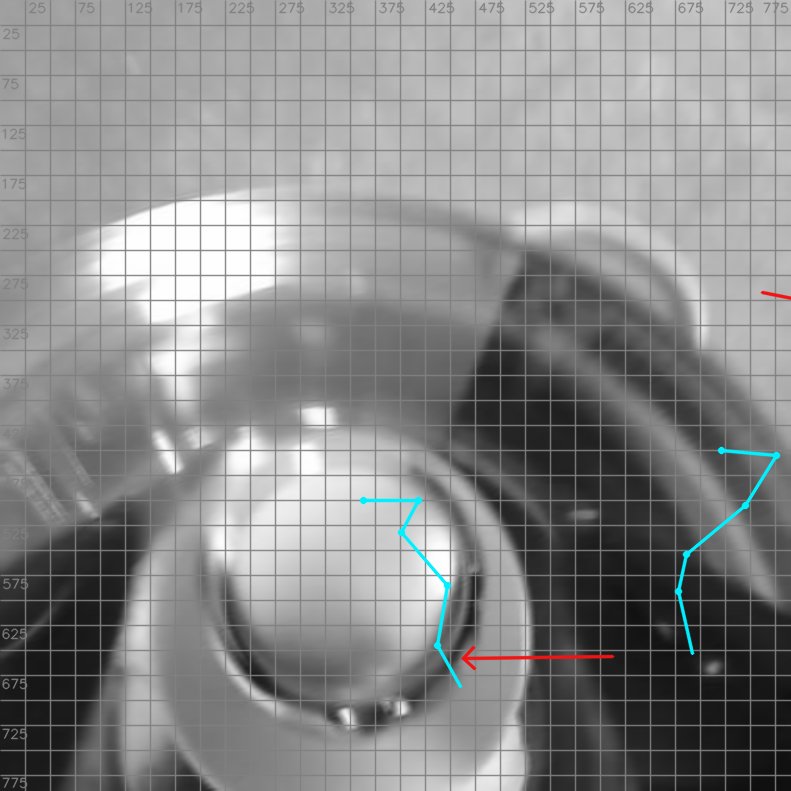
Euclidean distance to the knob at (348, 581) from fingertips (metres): 0.01
